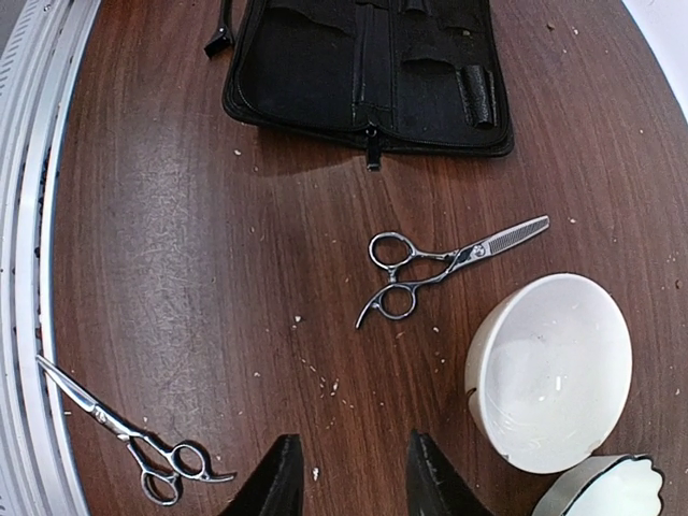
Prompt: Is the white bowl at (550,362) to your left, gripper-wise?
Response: no

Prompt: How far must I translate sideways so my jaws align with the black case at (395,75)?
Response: right by 1.3 inches

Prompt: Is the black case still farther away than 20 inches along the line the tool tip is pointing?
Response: no

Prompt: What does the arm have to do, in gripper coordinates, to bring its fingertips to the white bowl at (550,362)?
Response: right by 5.6 inches, down by 2.9 inches, forward by 4.5 inches

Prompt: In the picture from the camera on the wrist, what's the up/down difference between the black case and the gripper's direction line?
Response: up by 4.4 inches

